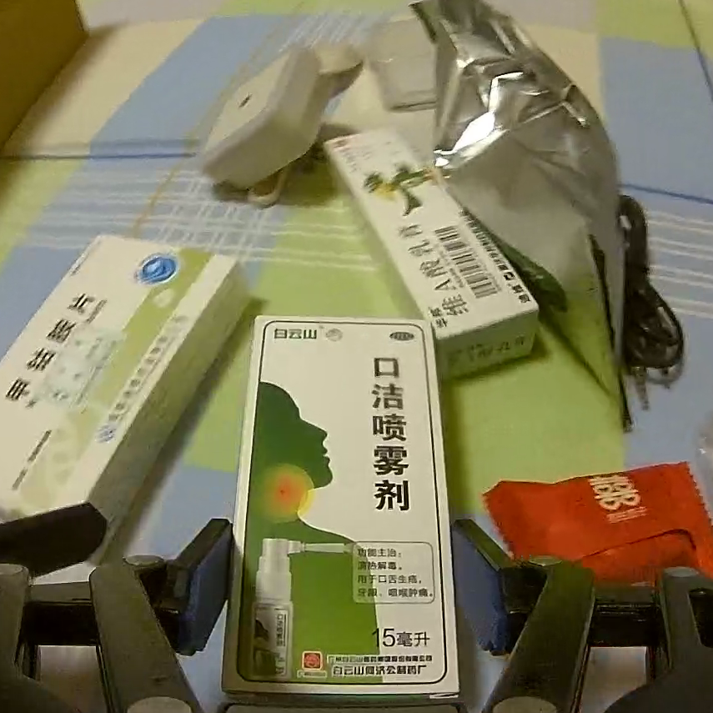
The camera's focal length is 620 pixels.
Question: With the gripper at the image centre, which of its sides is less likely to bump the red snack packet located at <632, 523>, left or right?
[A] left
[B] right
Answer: A

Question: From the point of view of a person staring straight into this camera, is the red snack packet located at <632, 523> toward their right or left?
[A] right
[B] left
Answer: B

